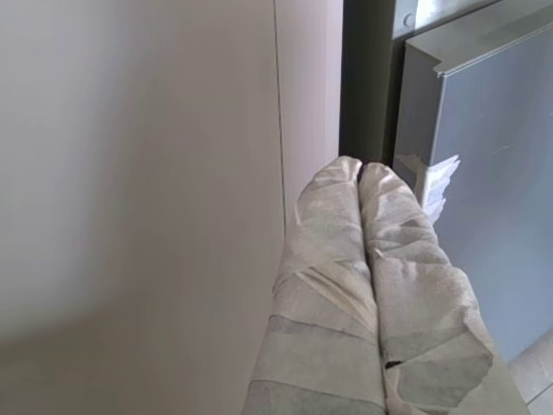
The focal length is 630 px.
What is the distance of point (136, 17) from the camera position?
0.404m

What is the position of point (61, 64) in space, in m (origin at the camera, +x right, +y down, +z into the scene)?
(-0.131, -0.087, 0.394)

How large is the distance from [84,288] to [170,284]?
0.084 meters

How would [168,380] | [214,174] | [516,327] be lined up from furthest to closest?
1. [516,327]
2. [168,380]
3. [214,174]

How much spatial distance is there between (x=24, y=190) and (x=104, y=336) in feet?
0.623

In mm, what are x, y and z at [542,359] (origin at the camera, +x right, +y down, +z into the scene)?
(483, 277, 1156)

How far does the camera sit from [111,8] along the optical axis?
0.389m

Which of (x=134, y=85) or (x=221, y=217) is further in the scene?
(x=221, y=217)

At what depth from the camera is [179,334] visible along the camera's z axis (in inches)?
25.12

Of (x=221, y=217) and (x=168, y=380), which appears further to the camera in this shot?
(x=168, y=380)

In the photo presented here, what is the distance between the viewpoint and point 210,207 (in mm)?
550

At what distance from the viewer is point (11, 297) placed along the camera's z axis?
1.590ft

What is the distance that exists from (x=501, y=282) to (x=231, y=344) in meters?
0.376

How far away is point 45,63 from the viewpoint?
1.270 ft

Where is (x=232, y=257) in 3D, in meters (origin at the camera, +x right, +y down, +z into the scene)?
(-0.044, 0.046, 0.612)

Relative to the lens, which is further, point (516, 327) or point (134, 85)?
point (516, 327)

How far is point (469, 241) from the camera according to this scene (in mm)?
706

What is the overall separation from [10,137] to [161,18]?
0.120 m

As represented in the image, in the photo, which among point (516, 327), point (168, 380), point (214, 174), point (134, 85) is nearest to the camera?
point (134, 85)

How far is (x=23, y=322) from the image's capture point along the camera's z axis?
509 millimetres

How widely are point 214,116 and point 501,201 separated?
0.364 m

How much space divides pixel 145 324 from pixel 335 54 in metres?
0.296

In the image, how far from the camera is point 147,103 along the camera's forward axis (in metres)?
0.448
